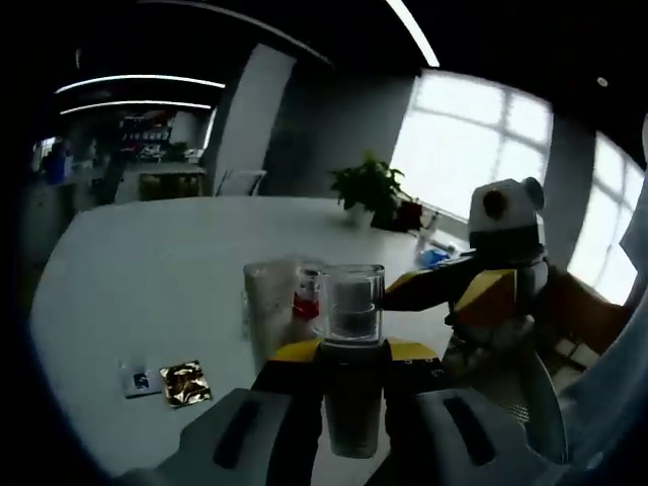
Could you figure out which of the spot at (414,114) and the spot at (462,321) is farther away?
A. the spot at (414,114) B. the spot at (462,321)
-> A
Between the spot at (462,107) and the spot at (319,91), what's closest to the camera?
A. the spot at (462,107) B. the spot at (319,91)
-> A
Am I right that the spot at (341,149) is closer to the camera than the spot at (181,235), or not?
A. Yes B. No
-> B
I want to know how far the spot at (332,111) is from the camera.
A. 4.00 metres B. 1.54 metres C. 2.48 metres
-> C
